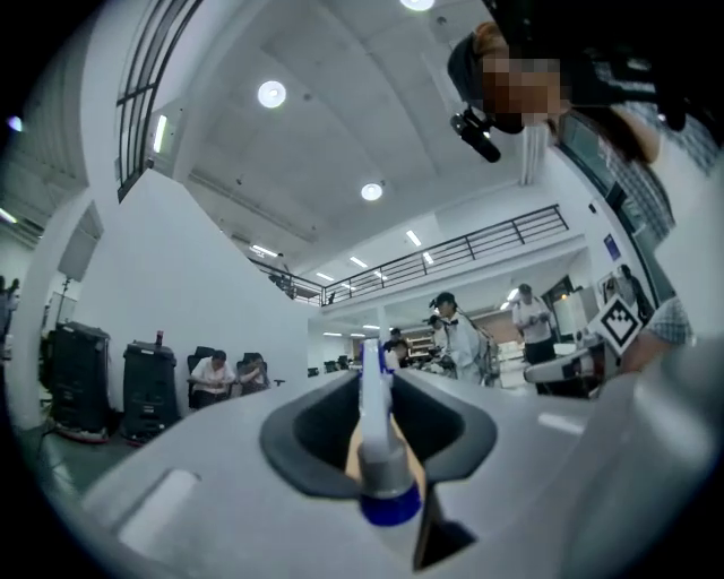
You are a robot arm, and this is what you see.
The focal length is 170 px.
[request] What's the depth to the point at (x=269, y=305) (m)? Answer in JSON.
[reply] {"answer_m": 2.36}
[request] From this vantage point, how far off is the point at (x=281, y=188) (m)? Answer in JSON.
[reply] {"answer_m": 3.20}
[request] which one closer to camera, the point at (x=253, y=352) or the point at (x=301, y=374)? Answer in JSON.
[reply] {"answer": "point at (x=253, y=352)"}
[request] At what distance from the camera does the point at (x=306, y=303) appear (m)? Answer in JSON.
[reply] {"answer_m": 4.23}
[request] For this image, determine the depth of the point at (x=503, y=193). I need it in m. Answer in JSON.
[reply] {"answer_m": 2.70}
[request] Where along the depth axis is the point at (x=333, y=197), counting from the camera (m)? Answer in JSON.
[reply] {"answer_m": 3.59}
